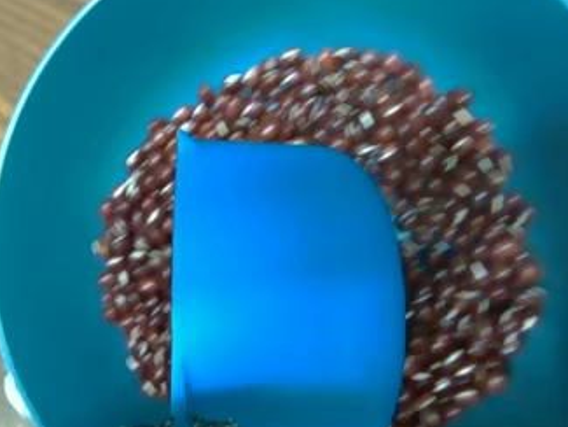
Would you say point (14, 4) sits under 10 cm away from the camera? No.
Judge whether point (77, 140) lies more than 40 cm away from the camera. No.
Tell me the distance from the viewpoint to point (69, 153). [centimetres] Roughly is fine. 17
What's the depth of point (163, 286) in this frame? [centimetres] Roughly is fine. 19
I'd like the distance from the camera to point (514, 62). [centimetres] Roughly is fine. 16
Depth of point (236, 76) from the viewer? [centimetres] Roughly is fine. 19
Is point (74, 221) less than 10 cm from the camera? No.
